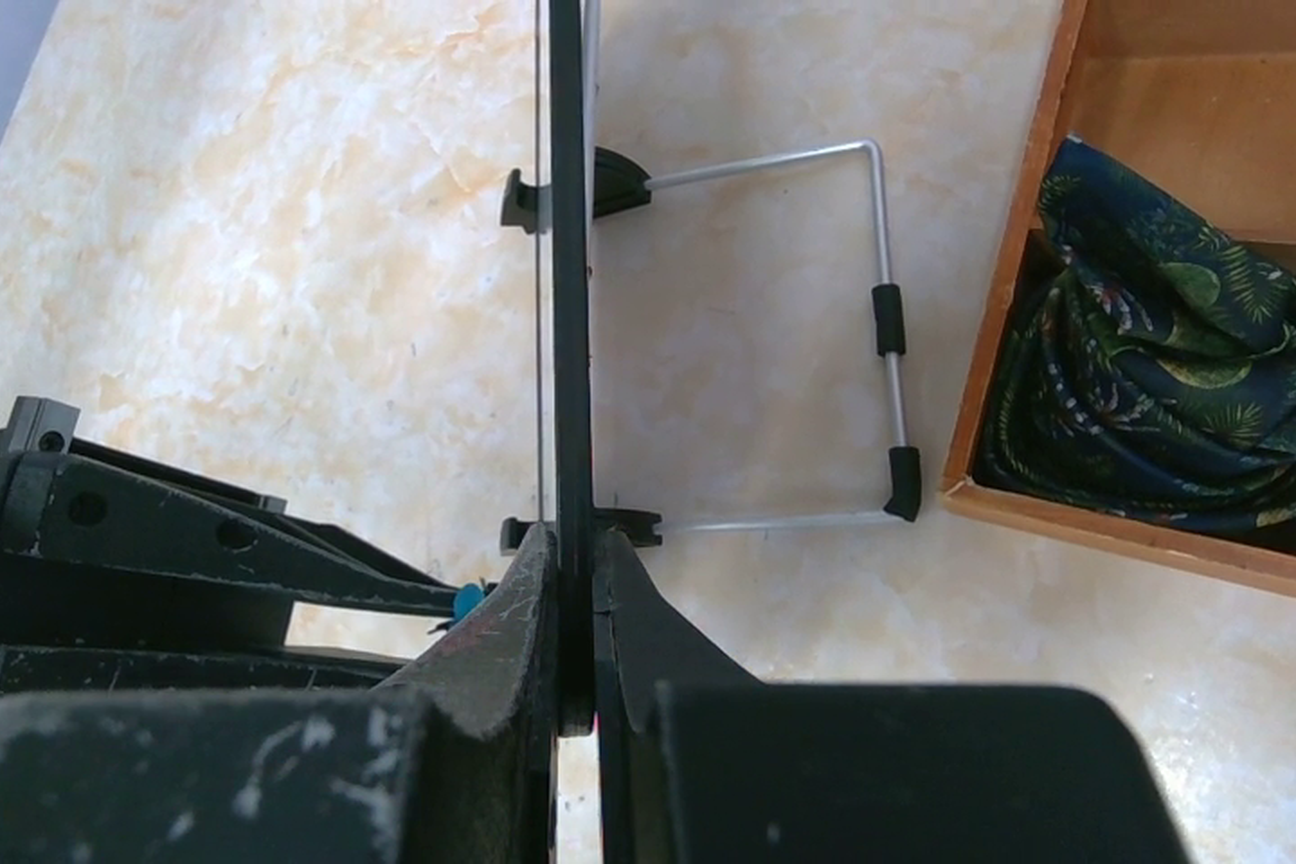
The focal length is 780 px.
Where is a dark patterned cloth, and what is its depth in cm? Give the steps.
Location: (1178, 413)
Opposite edges: (1157, 523), (1229, 241)
Span in the image = √((1229 − 1157)² + (523 − 241)²) = 291 px
True span ≈ 7.4 cm
Distance from the camera = focal length × true span / span in the image = 780 × 7.4 / 291 = 19.8 cm
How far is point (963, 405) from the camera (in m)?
0.235
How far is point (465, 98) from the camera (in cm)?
42.7
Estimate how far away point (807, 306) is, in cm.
31.4
